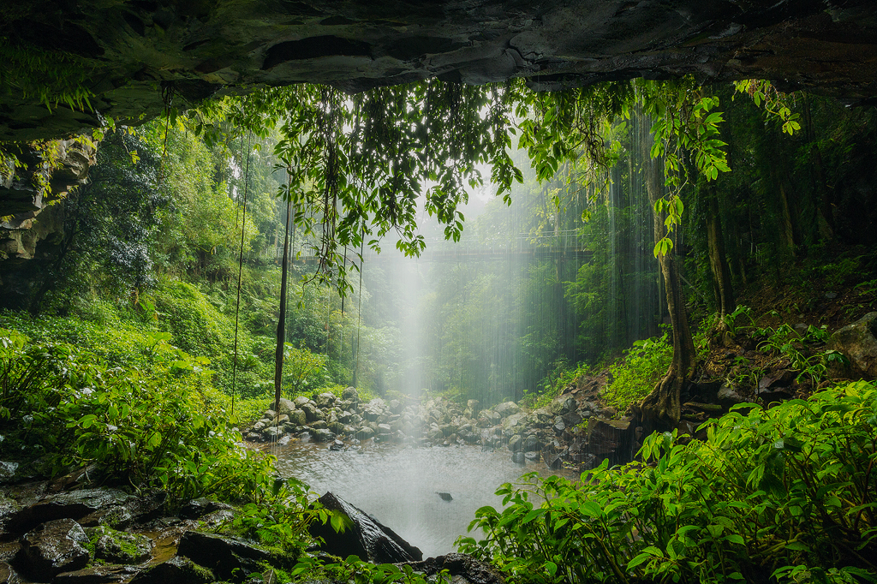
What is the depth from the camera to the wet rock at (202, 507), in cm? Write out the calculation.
Edge pixels: (179, 517), (228, 504)
Real size across the line of sight ≈ 31.8 cm
Apparent size = sqrt((228 - 179)^2 + (517 - 504)^2) = 51 px
Focal length ≈ 380 px
Depth = focal length * real size / apparent size = 380 * 31.8 / 51 = 236.9 cm
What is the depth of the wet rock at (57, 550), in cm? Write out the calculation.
Edge pixels: (18, 563), (86, 535)
Real size across the line of sight ≈ 33.0 cm
Apparent size = sqrt((86 - 18)^2 + (563 - 535)^2) = 74 px
Depth = focal length * real size / apparent size = 380 * 33.0 / 74 = 169.5 cm
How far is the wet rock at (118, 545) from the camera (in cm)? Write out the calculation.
Edge pixels: (84, 531), (152, 546)
Real size across the line of sight ≈ 34.5 cm
Apparent size = sqrt((152 - 84)^2 + (546 - 531)^2) = 70 px
Depth = focal length * real size / apparent size = 380 * 34.5 / 70 = 187.3 cm
